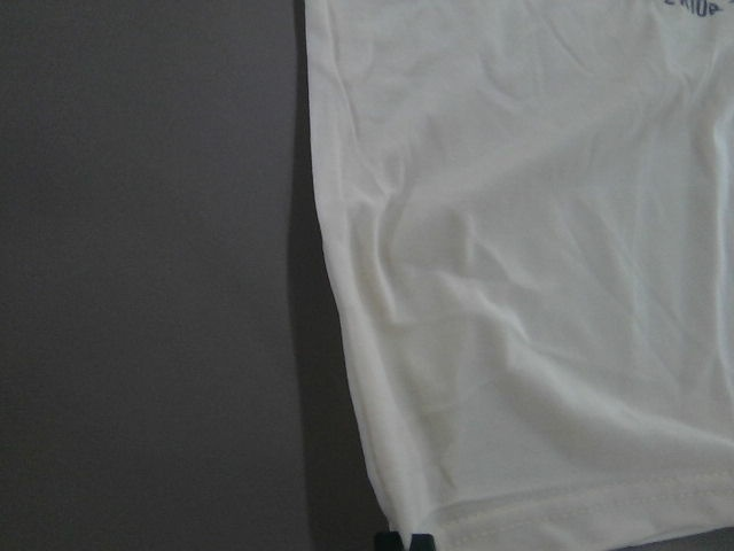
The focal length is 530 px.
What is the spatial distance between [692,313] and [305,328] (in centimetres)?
16.2

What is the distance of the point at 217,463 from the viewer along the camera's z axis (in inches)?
6.87

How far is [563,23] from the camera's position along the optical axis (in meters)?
0.230

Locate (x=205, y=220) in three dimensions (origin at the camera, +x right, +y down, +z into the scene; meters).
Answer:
(-0.057, -0.020, 0.187)

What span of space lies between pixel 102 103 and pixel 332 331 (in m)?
0.113

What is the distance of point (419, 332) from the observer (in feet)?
0.638

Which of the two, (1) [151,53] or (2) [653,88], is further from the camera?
(2) [653,88]

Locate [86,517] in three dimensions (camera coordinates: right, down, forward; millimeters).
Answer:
(-87, 74, 164)

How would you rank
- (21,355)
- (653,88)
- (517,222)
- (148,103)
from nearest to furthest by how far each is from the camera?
(21,355) < (148,103) < (517,222) < (653,88)

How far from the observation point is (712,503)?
0.676 feet

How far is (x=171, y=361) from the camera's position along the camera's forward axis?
0.581 feet

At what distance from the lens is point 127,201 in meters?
0.183

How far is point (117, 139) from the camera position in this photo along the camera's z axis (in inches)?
7.29

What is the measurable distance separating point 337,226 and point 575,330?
0.333 feet

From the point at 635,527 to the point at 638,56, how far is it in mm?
196

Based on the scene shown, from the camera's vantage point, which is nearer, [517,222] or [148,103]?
[148,103]

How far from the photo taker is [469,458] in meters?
0.190

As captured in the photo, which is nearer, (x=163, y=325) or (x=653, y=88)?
(x=163, y=325)

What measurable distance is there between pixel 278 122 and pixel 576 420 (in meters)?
0.158

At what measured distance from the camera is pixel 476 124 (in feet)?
0.709

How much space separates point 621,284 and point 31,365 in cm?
21.8

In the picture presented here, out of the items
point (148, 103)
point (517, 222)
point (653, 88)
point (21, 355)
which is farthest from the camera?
point (653, 88)

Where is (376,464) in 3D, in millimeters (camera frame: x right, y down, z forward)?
(3, 60, 171)
